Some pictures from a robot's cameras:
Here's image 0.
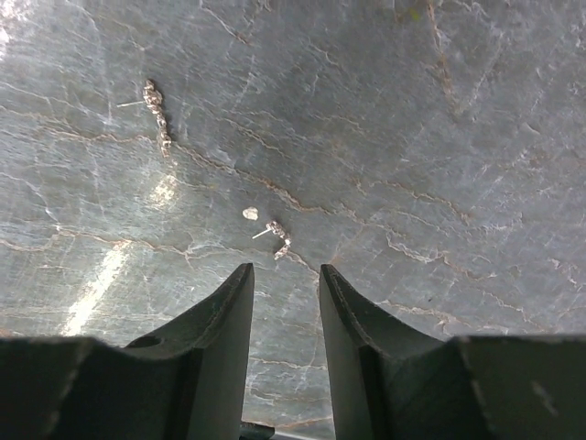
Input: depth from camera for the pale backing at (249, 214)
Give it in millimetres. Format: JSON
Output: {"estimate_mm": 160}
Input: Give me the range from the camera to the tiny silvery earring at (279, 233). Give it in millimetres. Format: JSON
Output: {"estimate_mm": 169}
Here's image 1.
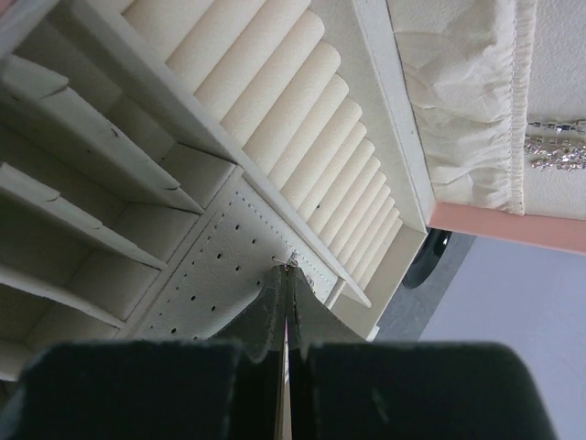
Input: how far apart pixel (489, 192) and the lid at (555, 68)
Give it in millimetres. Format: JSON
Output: {"estimate_mm": 89}
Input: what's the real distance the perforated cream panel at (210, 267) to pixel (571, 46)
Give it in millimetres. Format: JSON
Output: {"estimate_mm": 149}
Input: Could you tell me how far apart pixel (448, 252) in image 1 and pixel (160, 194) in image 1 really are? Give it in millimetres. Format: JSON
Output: {"estimate_mm": 604}
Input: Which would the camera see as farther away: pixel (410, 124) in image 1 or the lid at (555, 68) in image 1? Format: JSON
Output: {"estimate": "pixel (410, 124) in image 1"}
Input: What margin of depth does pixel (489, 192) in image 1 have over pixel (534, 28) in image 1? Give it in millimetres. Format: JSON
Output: {"estimate_mm": 91}
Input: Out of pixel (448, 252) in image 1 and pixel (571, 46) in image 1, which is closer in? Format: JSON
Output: {"estimate": "pixel (571, 46) in image 1"}
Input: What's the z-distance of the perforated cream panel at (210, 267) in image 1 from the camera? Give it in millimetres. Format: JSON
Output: {"estimate_mm": 122}
